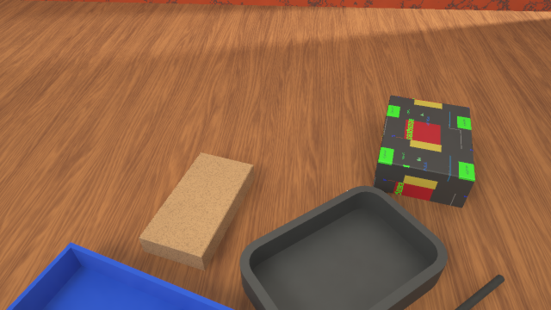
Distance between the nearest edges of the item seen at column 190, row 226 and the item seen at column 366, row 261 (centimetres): 2.9 centimetres
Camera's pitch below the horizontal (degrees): 42°
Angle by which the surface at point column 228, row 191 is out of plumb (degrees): 90°
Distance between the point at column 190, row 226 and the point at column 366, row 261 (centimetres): 14.5 centimetres
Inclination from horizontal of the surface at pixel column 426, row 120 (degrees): 0°
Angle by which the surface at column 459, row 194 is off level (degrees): 90°
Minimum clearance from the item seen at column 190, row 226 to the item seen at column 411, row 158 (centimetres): 11.4 centimetres
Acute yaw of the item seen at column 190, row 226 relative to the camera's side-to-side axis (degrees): 71°
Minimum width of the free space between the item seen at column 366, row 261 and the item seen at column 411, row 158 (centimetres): 2.1 centimetres
